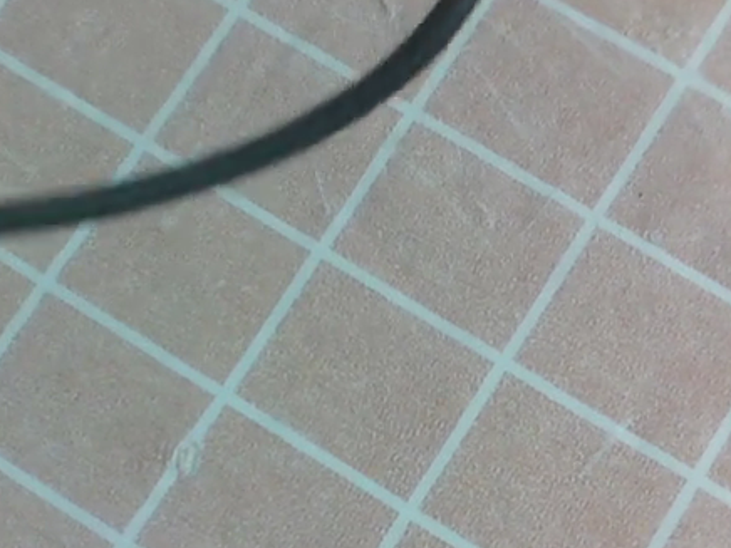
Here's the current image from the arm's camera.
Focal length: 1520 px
Question: Could you estimate how far the spot at x=200, y=153 is from the camera? Answer in centimetres. Digits only.
Answer: 34.8

Question: How far does the camera sit from the spot at x=602, y=47? Answer in centimetres. Digits only.
Answer: 36.0

Question: Let me know the depth of the spot at x=114, y=267. Answer in centimetres. Digits only.
Answer: 33.9

Question: How far away from the viewer does the spot at x=118, y=404 sit? Answer in centimetres. Digits only.
Answer: 32.9

Question: How far apart, point to point, are the spot at x=114, y=267 and the spot at x=139, y=163? Answer in centimetres. Digits only.
Answer: 2.5

Question: What's the z-distance of the spot at x=384, y=325 from the camera? Answer in centimetres. Digits only.
Answer: 33.8

